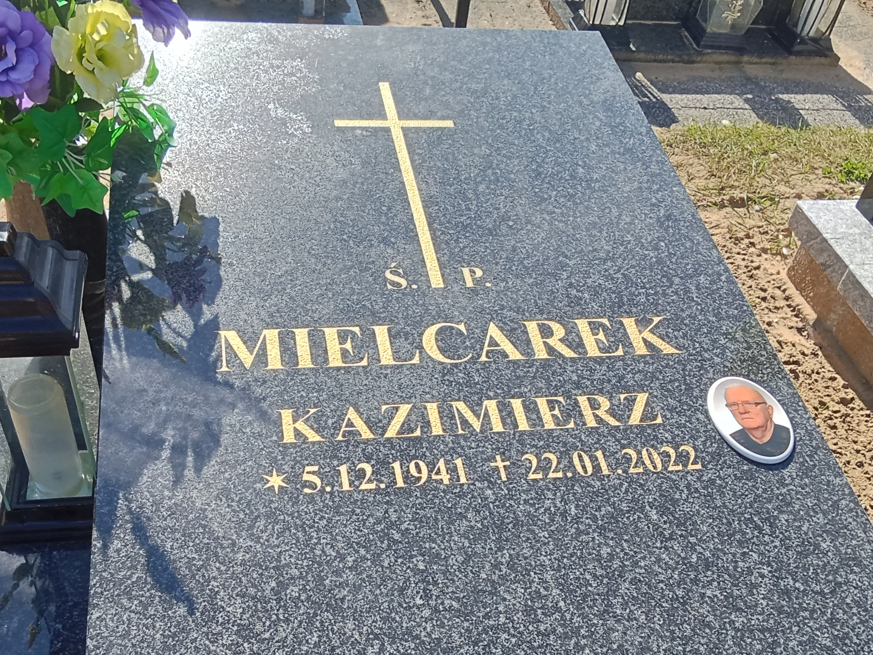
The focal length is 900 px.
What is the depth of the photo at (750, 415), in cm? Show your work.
Endpoints: (719, 378), (782, 461)
Actual size: about 11.6 cm
Size in pixels = sqrt((782 - 719)^2 + (461 - 378)^2) = 104 px
Distance = focal length * actual size / size in pixels = 900 * 11.6 / 104 = 100.4 cm
